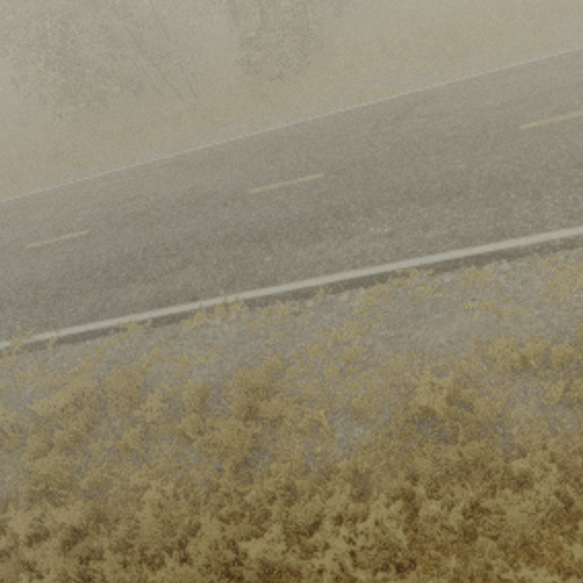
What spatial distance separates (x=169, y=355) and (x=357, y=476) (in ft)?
14.8

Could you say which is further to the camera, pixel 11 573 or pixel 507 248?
pixel 507 248

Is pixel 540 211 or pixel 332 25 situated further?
pixel 332 25

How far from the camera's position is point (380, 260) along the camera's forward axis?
11.0 m

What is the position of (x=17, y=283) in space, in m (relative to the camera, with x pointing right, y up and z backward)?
(-5.92, 0.17, -15.14)

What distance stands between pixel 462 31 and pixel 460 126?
546 centimetres

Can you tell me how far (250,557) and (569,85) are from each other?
443 inches

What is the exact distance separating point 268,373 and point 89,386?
291cm

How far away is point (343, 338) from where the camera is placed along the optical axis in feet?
32.8

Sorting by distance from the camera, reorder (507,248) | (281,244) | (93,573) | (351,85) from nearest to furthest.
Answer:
(93,573) < (507,248) < (281,244) < (351,85)

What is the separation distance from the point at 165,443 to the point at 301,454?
220cm

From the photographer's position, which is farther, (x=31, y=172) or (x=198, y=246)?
(x=31, y=172)

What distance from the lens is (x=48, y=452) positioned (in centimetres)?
970

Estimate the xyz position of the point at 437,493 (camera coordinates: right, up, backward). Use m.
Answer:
(1.67, -2.28, -7.28)

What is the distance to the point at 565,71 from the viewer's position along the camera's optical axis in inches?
550

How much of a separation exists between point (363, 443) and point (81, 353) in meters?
6.25

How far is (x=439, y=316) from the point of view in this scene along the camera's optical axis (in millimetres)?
9609

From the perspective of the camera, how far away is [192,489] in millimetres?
8865

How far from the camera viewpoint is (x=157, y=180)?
56.3 feet

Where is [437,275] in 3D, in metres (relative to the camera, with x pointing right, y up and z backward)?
(2.36, 0.26, -10.33)

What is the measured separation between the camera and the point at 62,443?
1037cm

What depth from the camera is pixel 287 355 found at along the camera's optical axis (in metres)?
10.2

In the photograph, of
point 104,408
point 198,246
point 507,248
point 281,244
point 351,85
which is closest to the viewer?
point 507,248
